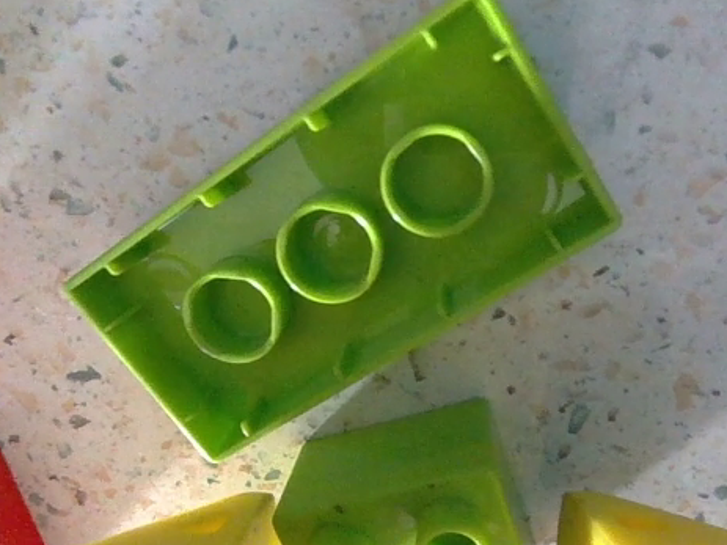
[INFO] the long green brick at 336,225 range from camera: 7.9 cm.
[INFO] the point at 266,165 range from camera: 7.9 cm.
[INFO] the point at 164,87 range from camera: 8.6 cm.
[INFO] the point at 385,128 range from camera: 7.5 cm.
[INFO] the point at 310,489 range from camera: 8.7 cm.
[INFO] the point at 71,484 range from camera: 11.0 cm.
